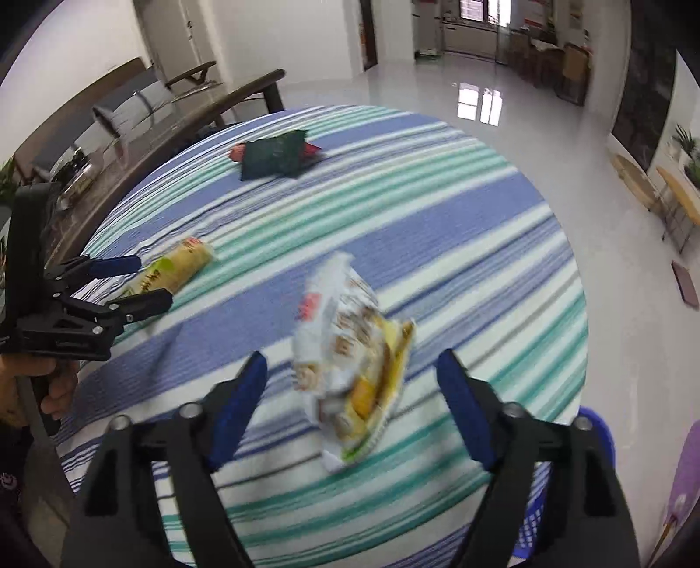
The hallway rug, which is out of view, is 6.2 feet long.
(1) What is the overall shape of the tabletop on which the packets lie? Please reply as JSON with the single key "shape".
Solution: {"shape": "round"}
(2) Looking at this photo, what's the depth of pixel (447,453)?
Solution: 0.116 m
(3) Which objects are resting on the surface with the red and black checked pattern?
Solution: The surface on which the objects rest is not red and black checked; it has blue, green and white stripes.
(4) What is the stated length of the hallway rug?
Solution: The hallway rug is stated to be 6.2 feet long.
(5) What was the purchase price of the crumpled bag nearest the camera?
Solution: The photo cannot show its price.
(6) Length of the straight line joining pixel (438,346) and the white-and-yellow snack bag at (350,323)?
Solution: 0.065 m
